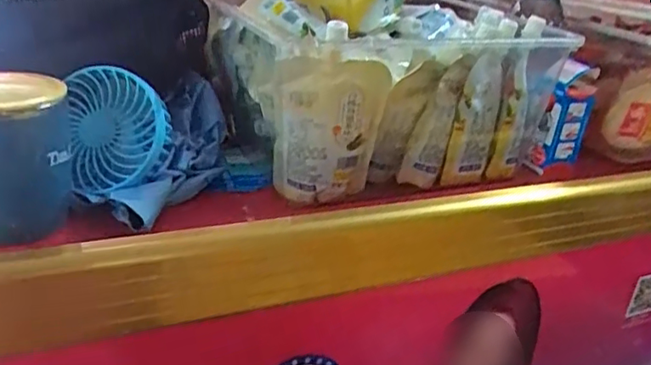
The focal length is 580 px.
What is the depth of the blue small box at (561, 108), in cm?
60.1
